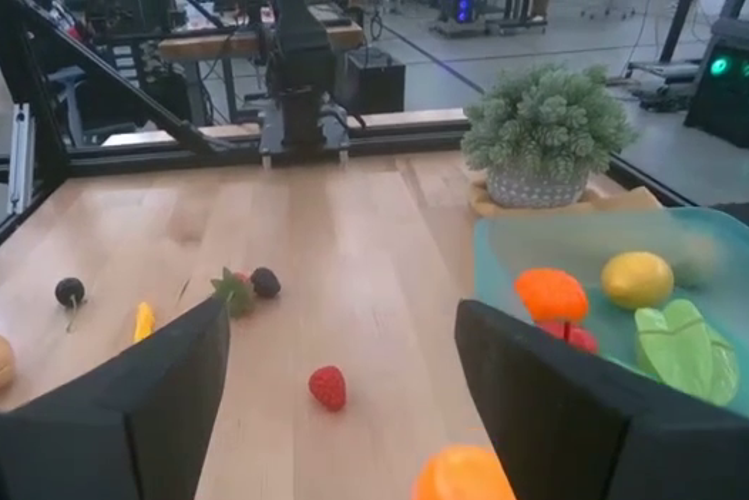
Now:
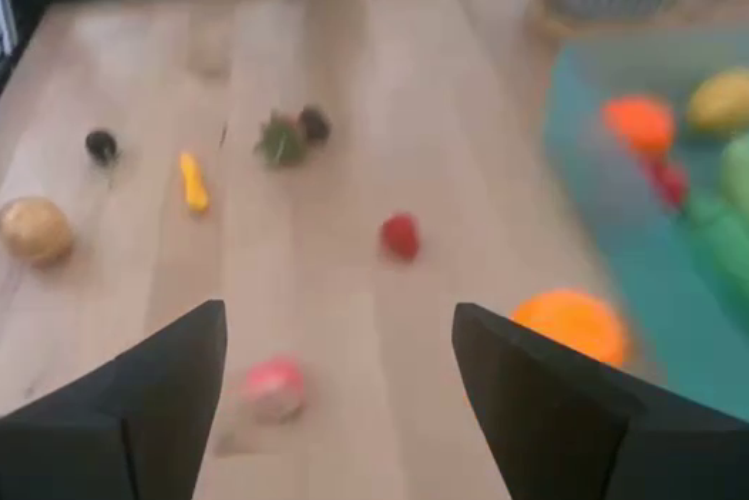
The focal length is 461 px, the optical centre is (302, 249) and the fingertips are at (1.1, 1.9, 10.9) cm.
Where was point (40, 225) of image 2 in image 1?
out of view
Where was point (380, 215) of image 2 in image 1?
[312, 368]
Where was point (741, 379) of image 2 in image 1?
out of view
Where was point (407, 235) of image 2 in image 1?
[334, 387]
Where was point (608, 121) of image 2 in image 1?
[524, 289]
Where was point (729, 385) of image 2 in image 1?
out of view
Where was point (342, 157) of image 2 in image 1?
[288, 314]
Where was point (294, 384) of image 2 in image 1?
out of view
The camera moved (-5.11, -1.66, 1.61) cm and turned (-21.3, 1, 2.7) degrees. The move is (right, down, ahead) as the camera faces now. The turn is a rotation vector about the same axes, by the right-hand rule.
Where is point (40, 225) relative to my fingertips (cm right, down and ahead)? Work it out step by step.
Match in image 1: out of view, so can't triangulate
Estimated depth ≈ 30.2 cm
Right of the camera ≈ -17.3 cm
Down from the camera ≈ -1.5 cm
Offset = (right, down, depth) − fingertips = (-17.3, -1.5, 30.2) − (1.1, 1.9, 10.9) = (-18.4, -3.4, 19.3) cm
Between the fingers? no
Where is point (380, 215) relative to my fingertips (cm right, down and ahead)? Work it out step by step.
Match in image 1: (312, 368)
Lens distortion: small
Without the rotation = (312, 368) rotated by (21.3, -1, -2.7) degrees = (305, 193)
Parallax in x = 305 − 380 = -75 px
Pixels from centre = 305 − 302 = 3 px
Depth = (focal length × move right − pixels from centre × move ahead) ÷ parallax = (461 × (-5.11) − 3 × 1.61) ÷ (-75) = (-2355.71 − 4.83) ÷ (-75) = -2360.54 ÷ (-75) = 31.5 cm
Right of the camera = (x − centre x) × depth ÷ focal length = (380 − 302) × 31.5 ÷ 461 = 5.3 cm
Down from the camera = (y − centre y) × depth ÷ focal length = (215 − 249) × 31.5 ÷ 461 = -2.3 cm
Offset = (right, down, depth) − fingertips = (5.3, -2.3, 31.5) − (1.1, 1.9, 10.9) = (4.2, -4.2, 20.6) cm
Between the fingers? no
